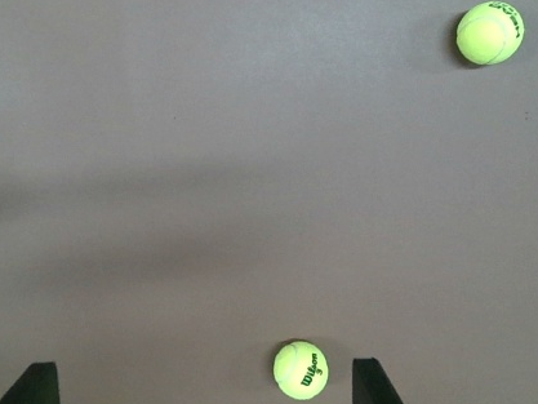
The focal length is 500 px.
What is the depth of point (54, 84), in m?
0.599
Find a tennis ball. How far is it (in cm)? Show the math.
Pixel: (301, 369)
Edge pixels: (300, 341), (300, 400)
Size in the image = 400 − 341 = 59 px
Real size ≈ 7.0 cm
Depth = focal length × real size / size in the image = 500 × 7.0 / 59 = 59.3 cm
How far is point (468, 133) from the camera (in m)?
0.599
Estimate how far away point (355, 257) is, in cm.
63.2
